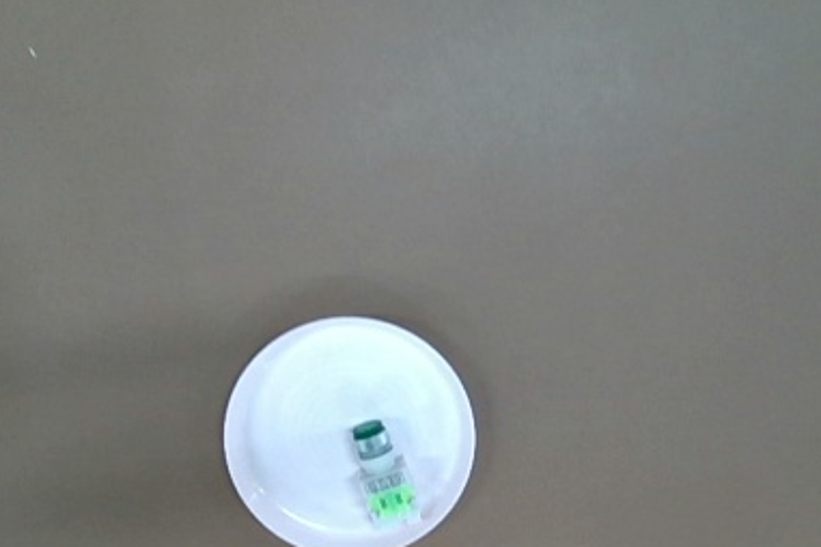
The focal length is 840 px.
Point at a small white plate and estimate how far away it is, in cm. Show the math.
Location: (337, 373)
Opposite edges: (225, 437), (475, 437)
Size in the image = 475 - 225 = 250 px
Actual size ≈ 18.5 cm
Distance = focal length · actual size / size in the image = 840 · 18.5 / 250 = 62.2 cm
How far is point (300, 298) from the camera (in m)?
0.61
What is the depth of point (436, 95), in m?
0.58
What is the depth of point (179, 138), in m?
0.58
